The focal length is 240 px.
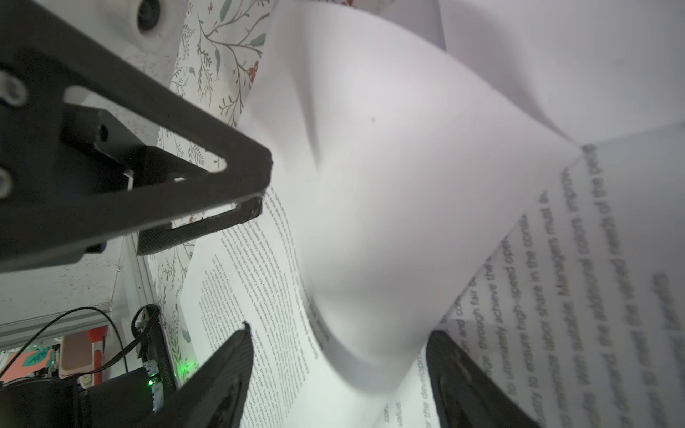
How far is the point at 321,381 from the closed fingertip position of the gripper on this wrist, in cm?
5.9

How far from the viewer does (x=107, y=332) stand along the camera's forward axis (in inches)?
21.97

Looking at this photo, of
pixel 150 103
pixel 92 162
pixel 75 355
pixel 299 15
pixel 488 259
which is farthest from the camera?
pixel 75 355

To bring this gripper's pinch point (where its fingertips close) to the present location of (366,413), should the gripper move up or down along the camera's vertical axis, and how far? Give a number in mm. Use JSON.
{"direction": "down", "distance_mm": 43}

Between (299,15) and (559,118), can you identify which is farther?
(299,15)

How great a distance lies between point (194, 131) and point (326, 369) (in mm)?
127

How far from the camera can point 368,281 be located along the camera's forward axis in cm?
11.7

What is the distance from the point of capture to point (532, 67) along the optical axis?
0.079 meters

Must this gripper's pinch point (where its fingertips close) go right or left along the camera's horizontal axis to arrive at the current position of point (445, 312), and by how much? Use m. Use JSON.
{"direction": "right", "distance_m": 0.043}

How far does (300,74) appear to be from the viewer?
0.150 m

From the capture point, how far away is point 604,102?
0.224 ft

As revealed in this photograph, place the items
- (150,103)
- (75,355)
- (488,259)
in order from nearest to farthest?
1. (150,103)
2. (488,259)
3. (75,355)

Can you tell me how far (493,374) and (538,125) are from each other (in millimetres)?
81

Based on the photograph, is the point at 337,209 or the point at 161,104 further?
the point at 337,209

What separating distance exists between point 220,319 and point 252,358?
0.460 ft

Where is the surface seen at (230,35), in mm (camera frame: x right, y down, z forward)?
(-99, -145, 215)

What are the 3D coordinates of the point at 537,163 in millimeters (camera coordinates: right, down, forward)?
(64, -14, 78)

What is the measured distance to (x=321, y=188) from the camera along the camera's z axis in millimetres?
135

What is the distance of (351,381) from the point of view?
0.401 ft

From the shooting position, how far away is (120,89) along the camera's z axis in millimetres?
60

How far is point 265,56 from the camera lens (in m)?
0.179

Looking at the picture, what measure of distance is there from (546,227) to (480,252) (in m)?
0.021

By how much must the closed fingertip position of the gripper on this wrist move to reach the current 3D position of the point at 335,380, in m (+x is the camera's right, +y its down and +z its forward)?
(-0.002, 0.036, 0.035)

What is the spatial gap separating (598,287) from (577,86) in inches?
2.20

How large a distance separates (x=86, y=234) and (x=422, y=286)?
10.6cm

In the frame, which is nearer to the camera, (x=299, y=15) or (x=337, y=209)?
(x=337, y=209)

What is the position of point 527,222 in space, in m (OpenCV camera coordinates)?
(0.062, 0.004, 0.079)
